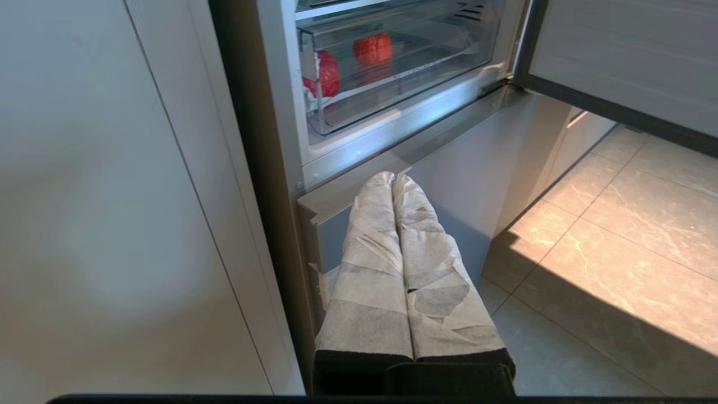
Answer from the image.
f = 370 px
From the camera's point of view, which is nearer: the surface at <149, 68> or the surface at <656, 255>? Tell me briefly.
The surface at <149, 68> sits closer.
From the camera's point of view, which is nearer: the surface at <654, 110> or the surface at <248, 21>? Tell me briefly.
The surface at <248, 21> sits closer.
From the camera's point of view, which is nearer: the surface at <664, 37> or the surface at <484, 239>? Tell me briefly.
The surface at <664, 37> sits closer.
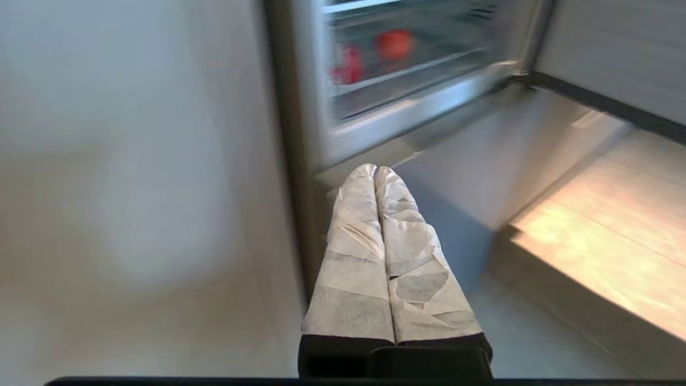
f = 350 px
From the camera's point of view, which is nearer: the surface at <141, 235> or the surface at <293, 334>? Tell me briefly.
The surface at <141, 235> sits closer.
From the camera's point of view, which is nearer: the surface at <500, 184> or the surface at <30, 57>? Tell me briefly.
The surface at <30, 57> sits closer.
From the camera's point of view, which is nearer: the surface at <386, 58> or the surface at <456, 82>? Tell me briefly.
The surface at <386, 58> sits closer.
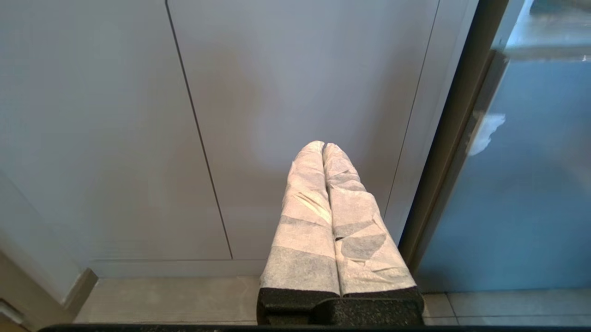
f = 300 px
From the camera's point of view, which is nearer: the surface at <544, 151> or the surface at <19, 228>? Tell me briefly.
The surface at <544, 151> sits closer.
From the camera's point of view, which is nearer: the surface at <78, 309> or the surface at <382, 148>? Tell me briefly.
The surface at <382, 148> sits closer.
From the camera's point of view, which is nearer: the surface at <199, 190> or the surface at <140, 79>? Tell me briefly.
The surface at <140, 79> sits closer.
